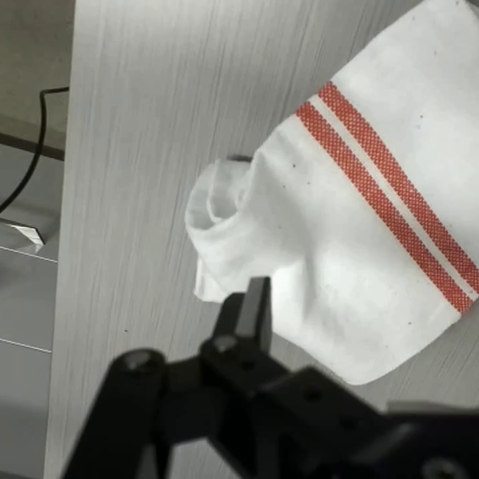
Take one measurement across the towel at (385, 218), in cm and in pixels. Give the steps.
True size ≈ 14.0 cm
Edges: (303, 104), (458, 319)
Size in pixels = √((458 − 303)² + (319 − 104)²) = 265 px
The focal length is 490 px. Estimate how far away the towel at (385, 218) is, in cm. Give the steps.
Distance from the camera = focal length × true size ÷ size in pixels = 490 × 14.0 ÷ 265 = 25.9 cm
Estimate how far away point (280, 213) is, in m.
0.231
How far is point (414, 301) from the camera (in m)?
0.262
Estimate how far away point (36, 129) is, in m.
1.093
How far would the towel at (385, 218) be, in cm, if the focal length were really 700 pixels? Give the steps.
Distance from the camera = focal length × true size ÷ size in pixels = 700 × 14.0 ÷ 265 = 37.0 cm
